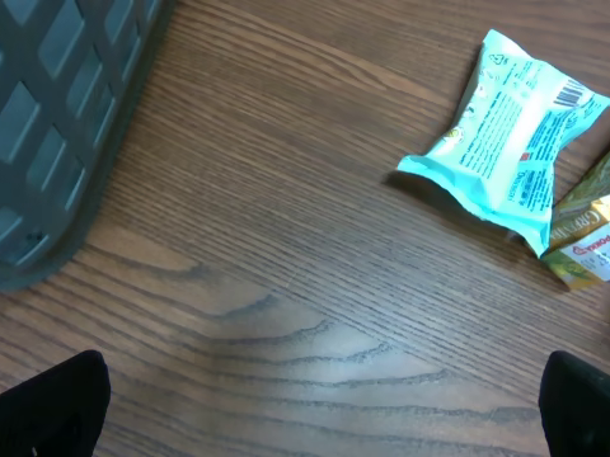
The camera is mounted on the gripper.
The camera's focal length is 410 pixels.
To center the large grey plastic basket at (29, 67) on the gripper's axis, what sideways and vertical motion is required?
Left by 85 mm and up by 62 mm
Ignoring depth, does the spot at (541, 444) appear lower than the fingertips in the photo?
Yes
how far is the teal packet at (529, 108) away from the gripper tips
Around 209 mm
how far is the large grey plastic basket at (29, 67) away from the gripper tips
Around 120 mm
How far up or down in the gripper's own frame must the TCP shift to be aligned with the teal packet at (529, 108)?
Up by 32 mm
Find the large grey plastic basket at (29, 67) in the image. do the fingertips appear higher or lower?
Lower
